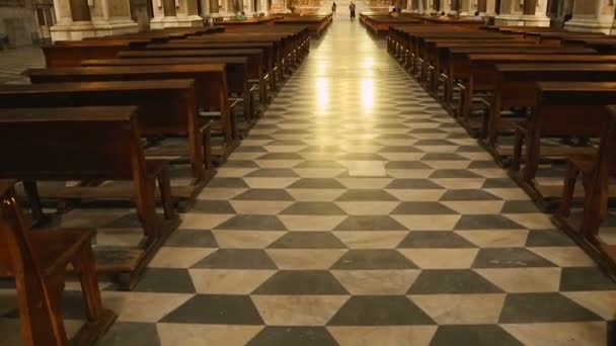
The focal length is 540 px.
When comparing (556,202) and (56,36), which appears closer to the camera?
(556,202)

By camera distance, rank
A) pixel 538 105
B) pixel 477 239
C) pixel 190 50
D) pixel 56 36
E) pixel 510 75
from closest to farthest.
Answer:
pixel 477 239 → pixel 538 105 → pixel 510 75 → pixel 190 50 → pixel 56 36

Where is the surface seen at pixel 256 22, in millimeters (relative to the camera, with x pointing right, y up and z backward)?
(-1818, 5346, -19219)

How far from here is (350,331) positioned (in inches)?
101

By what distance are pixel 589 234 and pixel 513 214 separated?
0.63m

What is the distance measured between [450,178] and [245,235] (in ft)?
6.82

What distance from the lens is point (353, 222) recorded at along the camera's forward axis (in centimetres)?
388

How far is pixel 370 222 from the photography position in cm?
388

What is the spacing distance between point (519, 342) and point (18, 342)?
230 centimetres

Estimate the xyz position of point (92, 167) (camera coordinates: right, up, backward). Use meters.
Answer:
(-1.31, 0.03, -3.29)

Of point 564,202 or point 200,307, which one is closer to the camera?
point 200,307

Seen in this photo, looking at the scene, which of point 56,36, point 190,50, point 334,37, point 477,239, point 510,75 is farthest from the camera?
point 334,37

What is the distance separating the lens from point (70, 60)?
351 inches

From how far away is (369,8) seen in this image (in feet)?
146

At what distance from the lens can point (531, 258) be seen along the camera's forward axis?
3.30 m

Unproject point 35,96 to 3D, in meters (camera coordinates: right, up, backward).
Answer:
(-2.08, 0.58, -4.13)

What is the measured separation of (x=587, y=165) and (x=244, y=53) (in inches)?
196

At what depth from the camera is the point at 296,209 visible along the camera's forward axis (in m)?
4.14

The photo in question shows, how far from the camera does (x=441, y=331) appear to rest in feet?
8.43

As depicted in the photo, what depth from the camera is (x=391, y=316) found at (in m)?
2.70

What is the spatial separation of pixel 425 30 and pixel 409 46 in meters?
0.51

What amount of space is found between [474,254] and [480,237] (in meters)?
0.29

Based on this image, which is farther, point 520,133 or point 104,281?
point 520,133
